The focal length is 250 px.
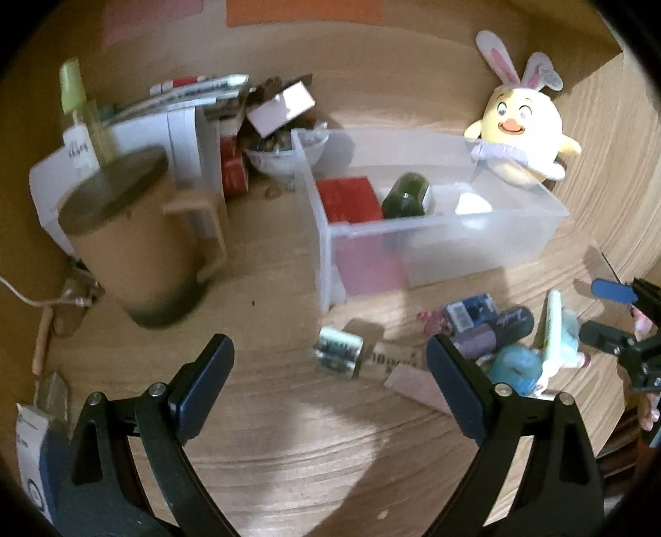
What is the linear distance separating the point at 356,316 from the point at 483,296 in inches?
4.34

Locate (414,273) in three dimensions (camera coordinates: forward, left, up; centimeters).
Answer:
(18.2, -6.3, -0.5)

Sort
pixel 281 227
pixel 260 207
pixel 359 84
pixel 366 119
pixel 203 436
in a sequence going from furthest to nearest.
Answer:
pixel 366 119 → pixel 359 84 → pixel 260 207 → pixel 281 227 → pixel 203 436

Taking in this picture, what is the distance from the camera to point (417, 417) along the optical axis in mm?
133

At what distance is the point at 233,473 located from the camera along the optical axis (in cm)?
10.6

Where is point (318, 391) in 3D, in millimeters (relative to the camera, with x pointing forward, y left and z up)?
(146, 7, -78)

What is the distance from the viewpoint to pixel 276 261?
0.717 feet

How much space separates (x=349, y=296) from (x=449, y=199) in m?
0.20

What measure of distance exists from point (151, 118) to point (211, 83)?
7.4cm

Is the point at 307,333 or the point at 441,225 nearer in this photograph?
the point at 441,225

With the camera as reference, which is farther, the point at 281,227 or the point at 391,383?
the point at 281,227

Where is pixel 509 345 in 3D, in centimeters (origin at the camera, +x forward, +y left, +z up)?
(14.3, -12.9, -5.7)

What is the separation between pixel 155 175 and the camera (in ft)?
0.36

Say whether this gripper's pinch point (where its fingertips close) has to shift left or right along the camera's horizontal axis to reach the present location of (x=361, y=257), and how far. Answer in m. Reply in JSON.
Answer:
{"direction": "right", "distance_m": 0.019}

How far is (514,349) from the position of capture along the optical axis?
139 millimetres

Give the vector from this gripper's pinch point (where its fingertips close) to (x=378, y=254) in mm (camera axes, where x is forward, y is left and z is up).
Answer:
(21, -29, 42)

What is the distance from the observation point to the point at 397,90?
31.0cm

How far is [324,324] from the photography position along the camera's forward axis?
179mm

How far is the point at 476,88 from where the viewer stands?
31.3cm

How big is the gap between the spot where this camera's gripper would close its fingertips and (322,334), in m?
0.008

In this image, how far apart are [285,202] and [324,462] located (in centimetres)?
25.2

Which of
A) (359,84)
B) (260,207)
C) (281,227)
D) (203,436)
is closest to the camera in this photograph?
(203,436)

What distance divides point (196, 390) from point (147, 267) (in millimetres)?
99

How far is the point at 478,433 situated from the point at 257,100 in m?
0.33

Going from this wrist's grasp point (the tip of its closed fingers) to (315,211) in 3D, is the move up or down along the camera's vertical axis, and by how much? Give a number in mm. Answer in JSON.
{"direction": "up", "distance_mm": 65}

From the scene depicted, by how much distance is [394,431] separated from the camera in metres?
0.13

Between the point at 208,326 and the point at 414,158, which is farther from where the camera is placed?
the point at 414,158
